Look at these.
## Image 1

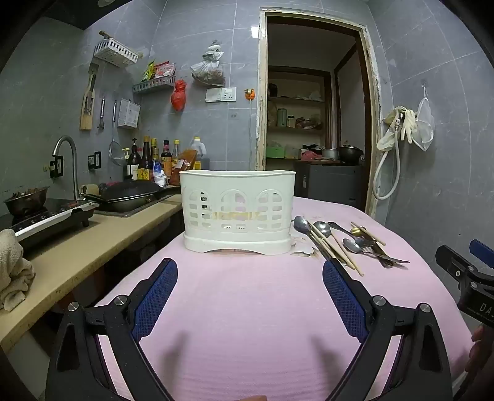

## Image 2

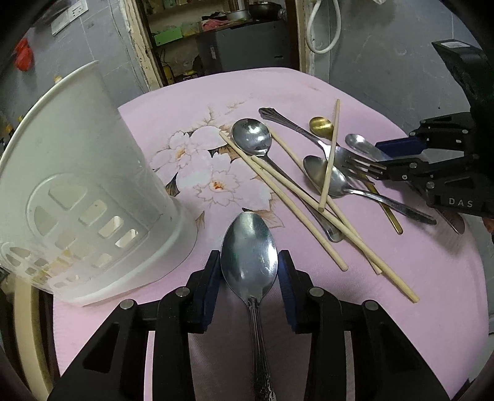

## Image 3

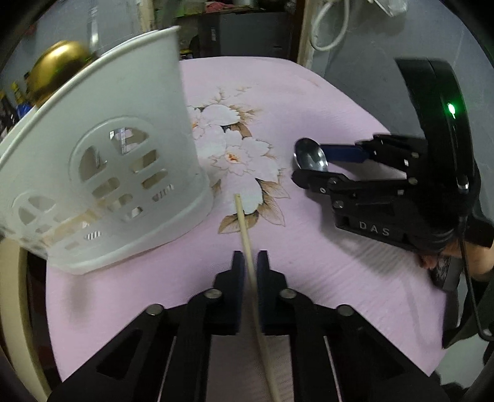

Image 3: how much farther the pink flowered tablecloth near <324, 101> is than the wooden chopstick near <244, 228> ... 10.6 centimetres.
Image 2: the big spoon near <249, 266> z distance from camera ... 10.8 centimetres.
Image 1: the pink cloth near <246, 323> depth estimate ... 15.6 centimetres.
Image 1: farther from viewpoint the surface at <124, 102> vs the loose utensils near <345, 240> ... The surface at <124, 102>.
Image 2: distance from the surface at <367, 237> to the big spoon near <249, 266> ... 9.0 centimetres.
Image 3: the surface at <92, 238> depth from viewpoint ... 8.9 centimetres.
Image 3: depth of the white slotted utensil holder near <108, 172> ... 6.7 centimetres.
